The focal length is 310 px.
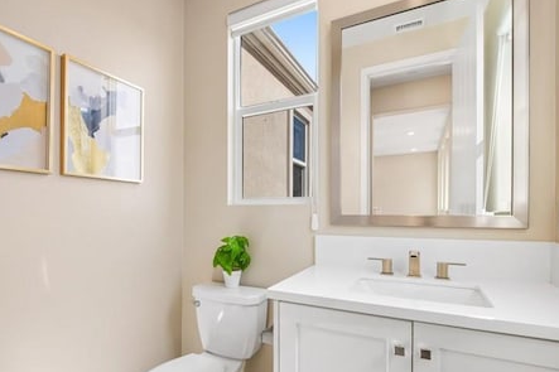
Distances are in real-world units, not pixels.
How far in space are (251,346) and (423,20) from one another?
1.75 m

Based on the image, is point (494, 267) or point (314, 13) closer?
point (494, 267)

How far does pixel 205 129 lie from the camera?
2.00 metres

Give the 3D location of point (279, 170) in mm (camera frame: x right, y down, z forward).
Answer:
(-9, -83, 1838)

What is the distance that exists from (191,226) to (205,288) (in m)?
0.48

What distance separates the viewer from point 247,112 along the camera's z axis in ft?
6.40

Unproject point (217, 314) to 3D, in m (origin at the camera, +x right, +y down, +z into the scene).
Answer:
(-0.33, 0.67, 1.57)

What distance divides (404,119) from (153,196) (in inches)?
56.1

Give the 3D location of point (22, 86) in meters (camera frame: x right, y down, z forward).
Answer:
(-1.03, -0.40, 1.20)

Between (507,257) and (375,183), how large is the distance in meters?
0.60

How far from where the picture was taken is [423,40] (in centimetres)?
149

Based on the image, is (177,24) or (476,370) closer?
(476,370)

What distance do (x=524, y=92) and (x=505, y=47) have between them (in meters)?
0.21

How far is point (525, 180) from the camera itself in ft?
4.19

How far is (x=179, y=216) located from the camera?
2010 mm

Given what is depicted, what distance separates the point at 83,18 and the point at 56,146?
25.7 inches

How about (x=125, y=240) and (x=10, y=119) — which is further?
(x=125, y=240)

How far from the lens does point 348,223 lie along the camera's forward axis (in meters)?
1.56

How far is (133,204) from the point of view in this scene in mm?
1683

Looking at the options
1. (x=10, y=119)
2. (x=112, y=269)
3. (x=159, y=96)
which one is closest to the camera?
(x=10, y=119)

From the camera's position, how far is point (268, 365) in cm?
171

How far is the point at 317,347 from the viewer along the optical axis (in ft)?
3.37

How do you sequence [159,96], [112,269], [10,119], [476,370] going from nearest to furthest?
1. [476,370]
2. [10,119]
3. [112,269]
4. [159,96]
